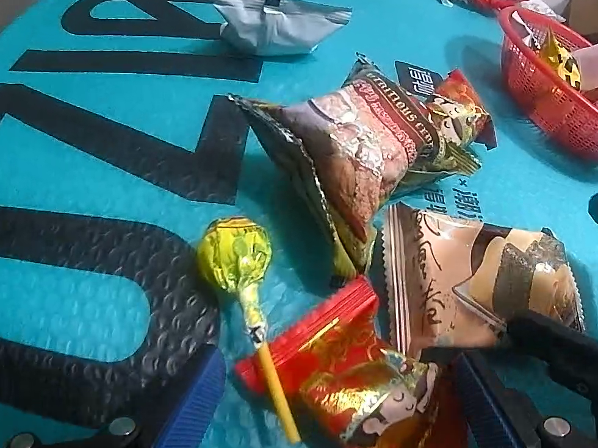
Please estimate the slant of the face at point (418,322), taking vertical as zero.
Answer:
Roughly 37 degrees
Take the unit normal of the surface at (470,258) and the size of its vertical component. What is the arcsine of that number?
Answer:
Roughly 86 degrees
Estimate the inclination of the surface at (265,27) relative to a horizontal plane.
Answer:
Roughly 85 degrees
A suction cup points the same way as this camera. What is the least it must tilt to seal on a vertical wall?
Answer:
Roughly 56 degrees
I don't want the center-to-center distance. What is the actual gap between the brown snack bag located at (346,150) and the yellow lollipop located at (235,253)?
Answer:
Roughly 15 millimeters
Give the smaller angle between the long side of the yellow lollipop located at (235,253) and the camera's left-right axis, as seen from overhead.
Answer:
Roughly 72 degrees
